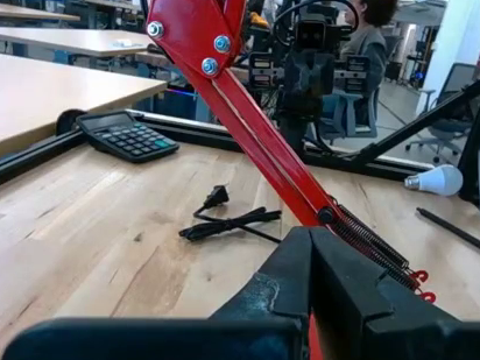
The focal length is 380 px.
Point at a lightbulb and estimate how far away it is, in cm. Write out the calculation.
Location: (436, 182)
Endpoints: (404, 180), (461, 180)
Apparent size = 461 - 404 = 57 px
True size: about 10.4 cm
Distance = focal length * true size / apparent size = 380 * 10.4 / 57 = 69.3 cm
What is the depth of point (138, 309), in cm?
33.1
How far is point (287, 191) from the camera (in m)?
0.233
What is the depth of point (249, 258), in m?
0.432
